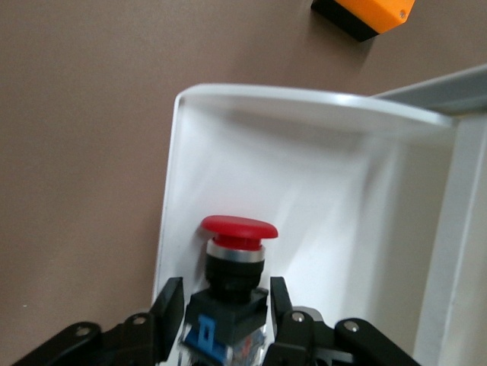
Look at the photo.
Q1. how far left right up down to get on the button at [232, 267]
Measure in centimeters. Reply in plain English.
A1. The move is 0.4 cm to the right and 2.2 cm up.

